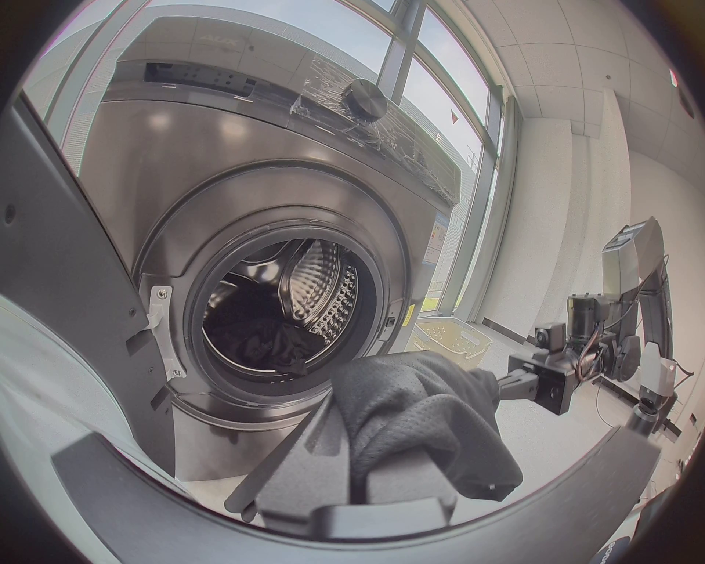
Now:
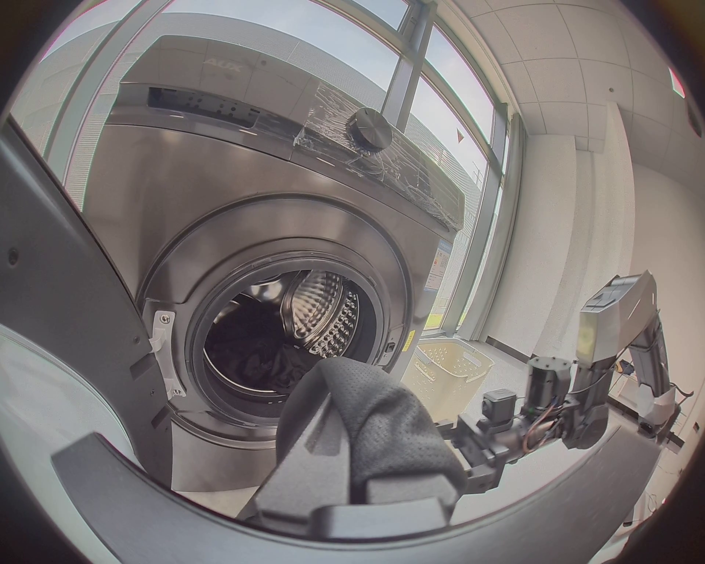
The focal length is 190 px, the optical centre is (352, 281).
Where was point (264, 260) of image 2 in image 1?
[262, 229]
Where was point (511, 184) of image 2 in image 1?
[506, 167]
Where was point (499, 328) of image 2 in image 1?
[496, 310]
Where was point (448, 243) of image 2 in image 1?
[445, 217]
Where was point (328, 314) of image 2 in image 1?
[326, 294]
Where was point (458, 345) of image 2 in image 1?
[456, 324]
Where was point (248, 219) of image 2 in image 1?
[245, 187]
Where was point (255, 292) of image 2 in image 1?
[252, 273]
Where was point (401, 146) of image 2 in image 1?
[397, 118]
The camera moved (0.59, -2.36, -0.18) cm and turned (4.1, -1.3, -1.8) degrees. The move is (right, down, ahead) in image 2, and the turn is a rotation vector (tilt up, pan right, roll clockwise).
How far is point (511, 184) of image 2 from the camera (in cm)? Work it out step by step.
Same point in image 1: (506, 167)
Lens distortion: too large to triangulate
Estimated depth ≈ 160.4 cm
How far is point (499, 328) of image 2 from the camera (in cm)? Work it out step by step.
Same point in image 1: (496, 310)
Lens distortion: too large to triangulate
Estimated depth ≈ 180.6 cm
